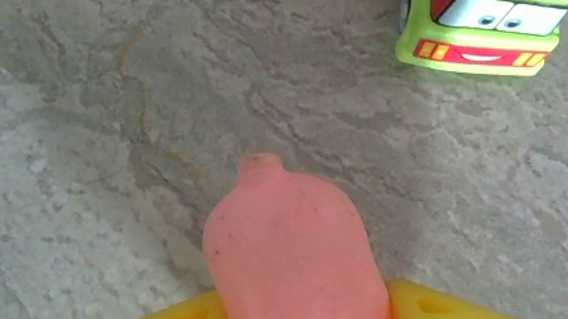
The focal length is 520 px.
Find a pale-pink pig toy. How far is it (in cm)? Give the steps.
Pixel: (285, 243)
Edge pixels: (222, 300), (387, 289)
Size in the image = √((387 − 222)² + (300 − 289)²) = 165 px
Physical size ≈ 2.5 cm
Distance from the camera = focal length × physical size ÷ size in the image = 520 × 2.5 ÷ 165 = 7.9 cm
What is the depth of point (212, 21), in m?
0.111
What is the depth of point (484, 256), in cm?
9.9
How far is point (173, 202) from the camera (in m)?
0.102
